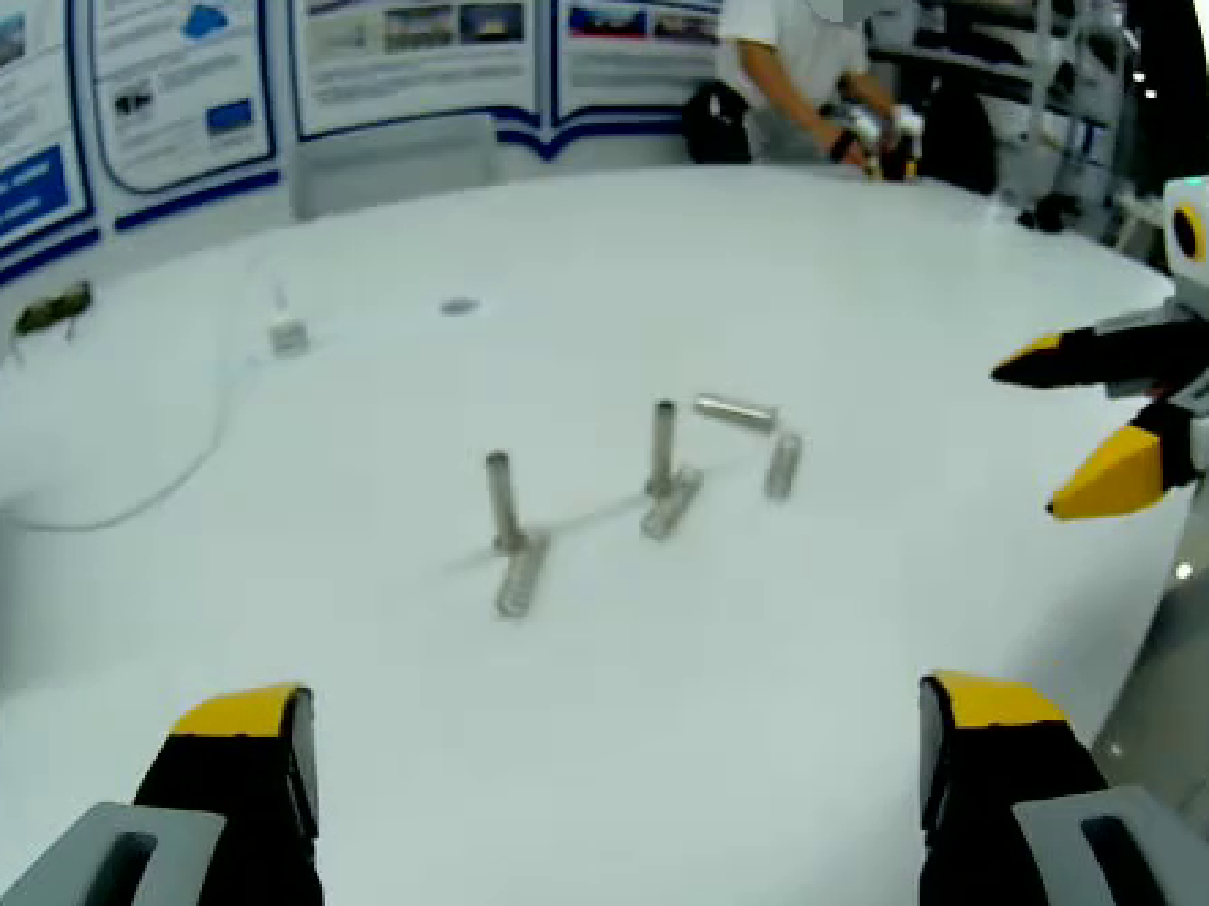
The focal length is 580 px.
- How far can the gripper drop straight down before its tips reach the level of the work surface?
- ~110 mm
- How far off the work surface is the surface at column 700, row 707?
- ~0 mm
